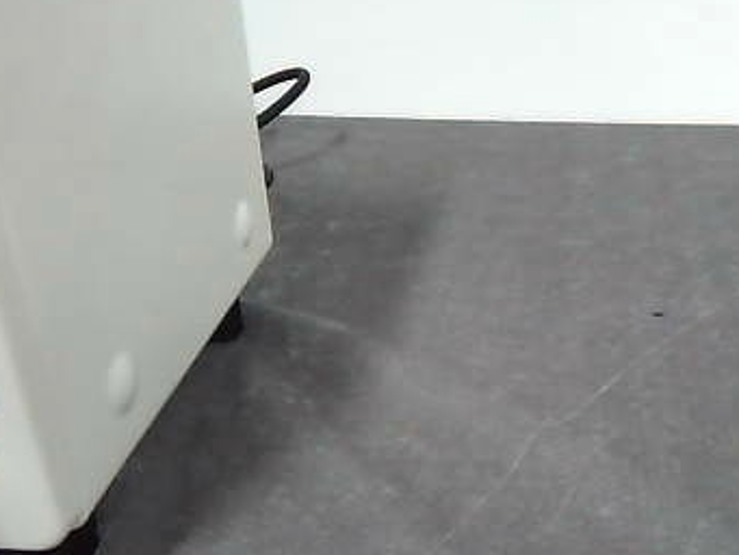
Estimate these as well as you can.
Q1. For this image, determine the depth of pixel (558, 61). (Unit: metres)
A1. 0.669m

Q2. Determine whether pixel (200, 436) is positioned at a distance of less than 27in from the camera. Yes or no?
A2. Yes

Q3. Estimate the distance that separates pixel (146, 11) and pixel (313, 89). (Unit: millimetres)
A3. 401mm

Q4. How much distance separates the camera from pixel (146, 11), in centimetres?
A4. 31.3cm

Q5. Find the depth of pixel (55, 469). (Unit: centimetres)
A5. 27.1cm

